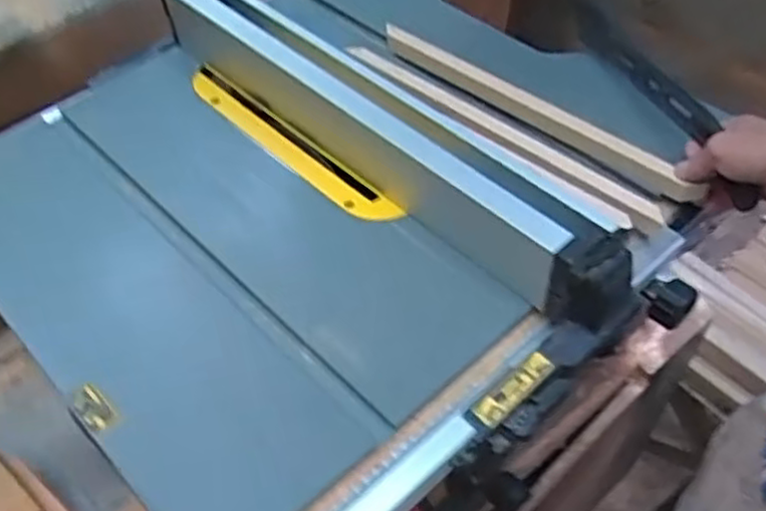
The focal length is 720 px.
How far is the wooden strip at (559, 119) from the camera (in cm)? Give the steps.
Edge pixels: (385, 27), (701, 199)
Actual span ≈ 38.0 cm
Span in the image = sqrt((701 - 385)^2 + (199 - 27)^2) = 360 px
Distance from the camera = focal length * actual span / span in the image = 720 * 38.0 / 360 = 76.0 cm
